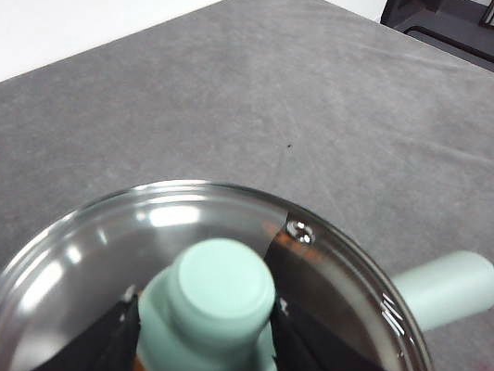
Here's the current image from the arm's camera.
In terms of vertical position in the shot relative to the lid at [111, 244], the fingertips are further down.
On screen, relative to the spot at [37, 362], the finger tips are higher.
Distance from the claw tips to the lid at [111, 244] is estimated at 0.081 m.
